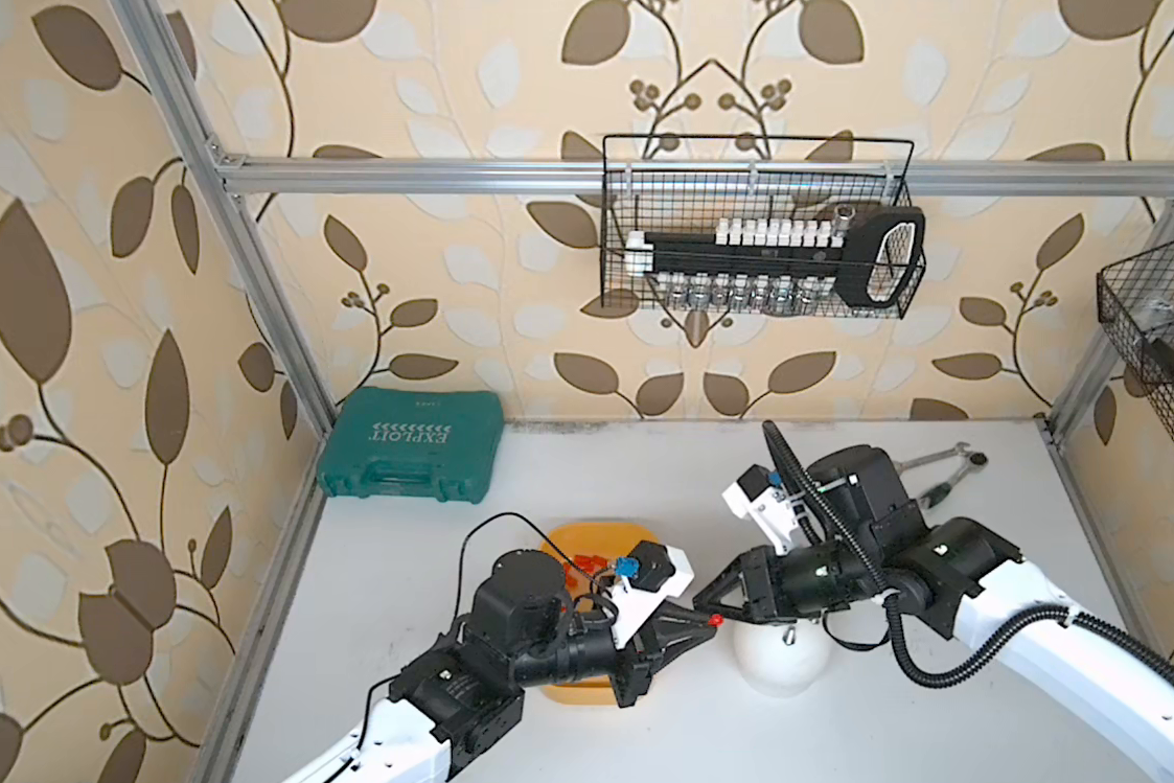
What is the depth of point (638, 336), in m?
1.143
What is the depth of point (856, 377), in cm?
120.3
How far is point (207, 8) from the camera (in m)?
0.813
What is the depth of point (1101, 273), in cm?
86.7
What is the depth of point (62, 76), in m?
0.727
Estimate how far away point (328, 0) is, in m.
0.817
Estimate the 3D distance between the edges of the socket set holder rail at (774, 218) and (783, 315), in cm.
11.4
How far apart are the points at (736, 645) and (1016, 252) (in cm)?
65.0
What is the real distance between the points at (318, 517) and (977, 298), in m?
1.002
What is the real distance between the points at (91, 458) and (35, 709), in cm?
23.8
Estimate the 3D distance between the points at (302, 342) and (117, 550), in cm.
45.8
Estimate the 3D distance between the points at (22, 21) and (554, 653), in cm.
73.5
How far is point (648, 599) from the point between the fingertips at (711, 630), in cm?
11.4
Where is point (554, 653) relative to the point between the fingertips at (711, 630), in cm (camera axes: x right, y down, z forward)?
-13.4, 0.5, -8.3
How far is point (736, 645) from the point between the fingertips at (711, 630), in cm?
22.0
